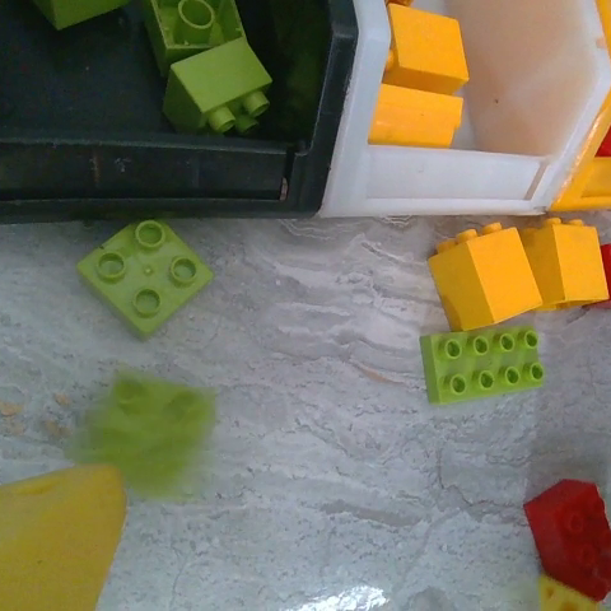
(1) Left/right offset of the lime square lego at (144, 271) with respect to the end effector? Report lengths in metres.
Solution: left by 0.076
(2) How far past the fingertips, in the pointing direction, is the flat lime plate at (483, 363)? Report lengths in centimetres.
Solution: 13.3
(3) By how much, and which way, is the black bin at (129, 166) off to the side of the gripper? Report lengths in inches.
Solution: left by 2.9
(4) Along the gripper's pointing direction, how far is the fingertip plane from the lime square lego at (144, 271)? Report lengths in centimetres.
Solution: 8.6
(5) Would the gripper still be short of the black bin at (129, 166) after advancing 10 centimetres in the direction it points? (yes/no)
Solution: no
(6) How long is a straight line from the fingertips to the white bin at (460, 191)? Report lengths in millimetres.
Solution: 153
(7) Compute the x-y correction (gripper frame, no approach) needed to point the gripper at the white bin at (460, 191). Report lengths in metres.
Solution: right by 0.038 / up by 0.024
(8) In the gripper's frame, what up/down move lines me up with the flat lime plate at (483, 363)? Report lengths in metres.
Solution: down by 0.054
